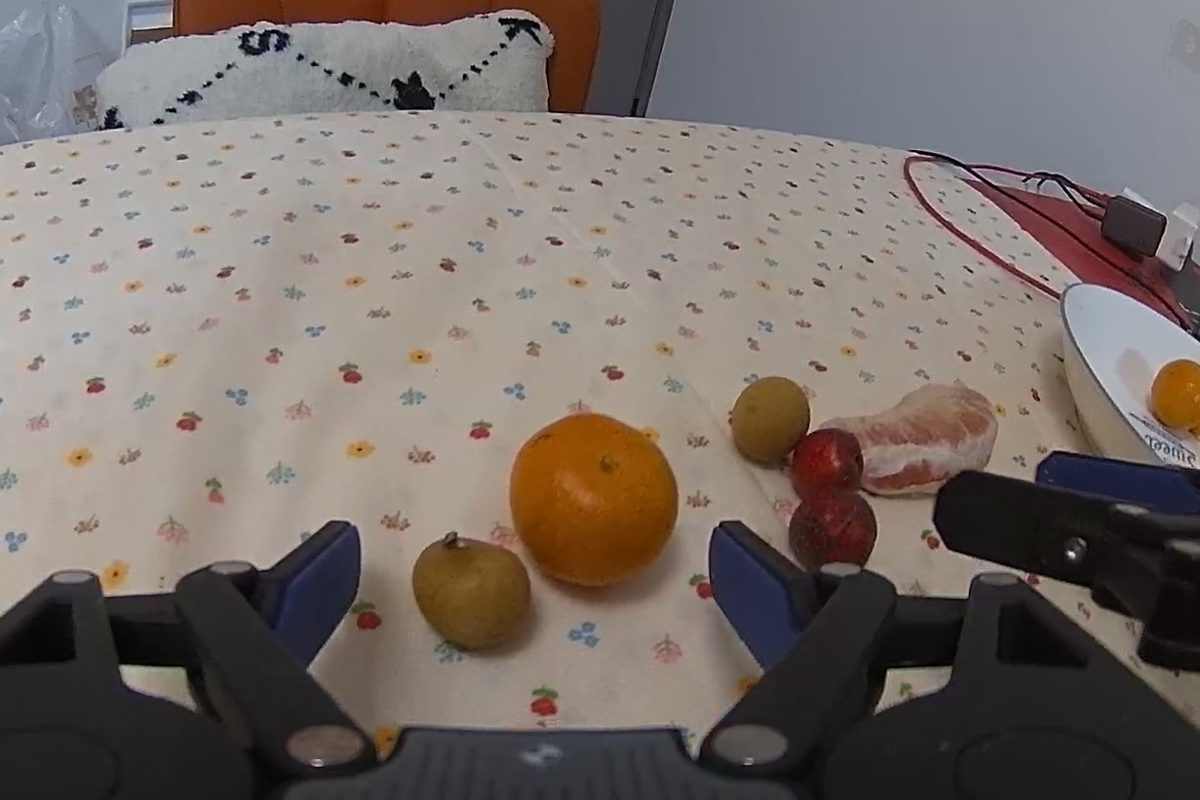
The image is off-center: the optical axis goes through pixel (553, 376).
Relative to the camera, where is the peeled pomelo segment? Axes are x forward, y right, z up; units are metres.
Answer:
[0.222, 0.129, -0.026]
